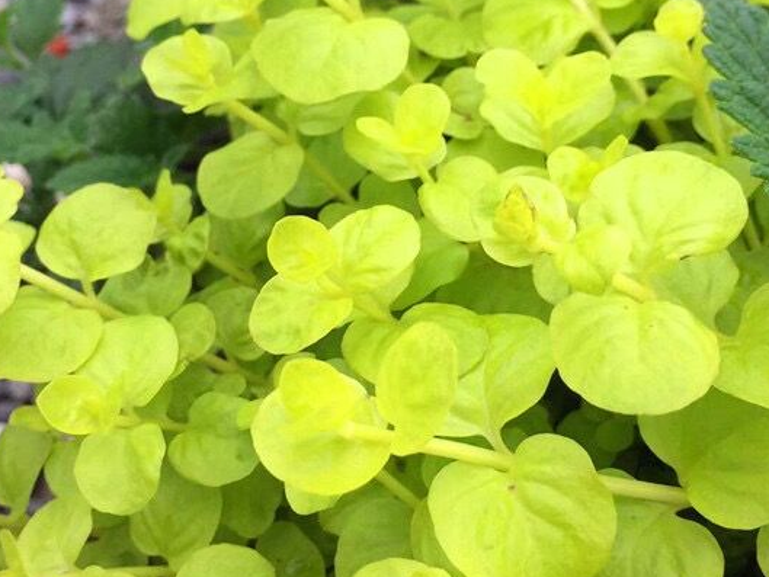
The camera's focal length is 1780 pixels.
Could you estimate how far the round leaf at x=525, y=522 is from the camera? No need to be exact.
The camera is 200 mm from the round leaf at x=525, y=522.
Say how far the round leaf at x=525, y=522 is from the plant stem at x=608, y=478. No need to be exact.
Around 16 mm, point to point.
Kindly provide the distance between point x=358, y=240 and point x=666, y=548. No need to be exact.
Best guess: 52 mm.
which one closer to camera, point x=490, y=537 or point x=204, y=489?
I'd say point x=490, y=537.
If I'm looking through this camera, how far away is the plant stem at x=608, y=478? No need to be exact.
It's about 211 mm away.
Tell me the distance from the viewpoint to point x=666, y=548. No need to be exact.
211 mm.
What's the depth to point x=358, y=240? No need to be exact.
217 mm or so.
